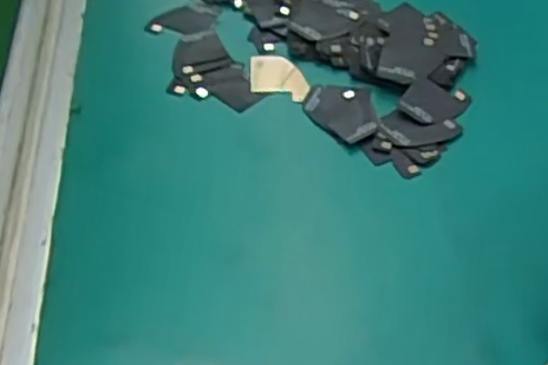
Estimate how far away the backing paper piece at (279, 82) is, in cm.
39.2
